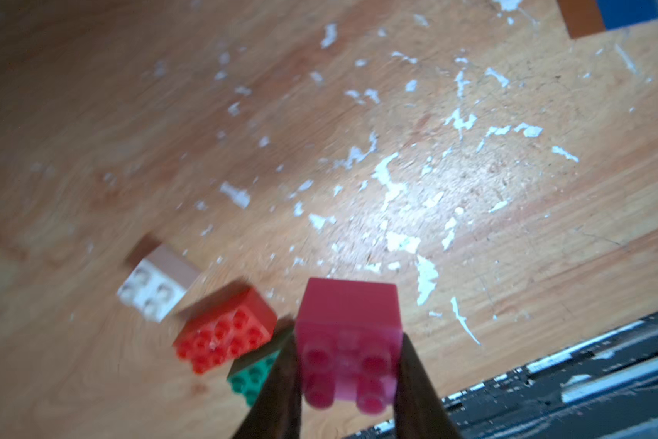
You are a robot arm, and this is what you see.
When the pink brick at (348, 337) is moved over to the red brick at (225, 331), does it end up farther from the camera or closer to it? Farther
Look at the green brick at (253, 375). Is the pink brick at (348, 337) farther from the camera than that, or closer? Closer
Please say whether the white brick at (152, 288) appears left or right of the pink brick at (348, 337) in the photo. Left
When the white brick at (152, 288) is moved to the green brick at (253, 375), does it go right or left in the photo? Right
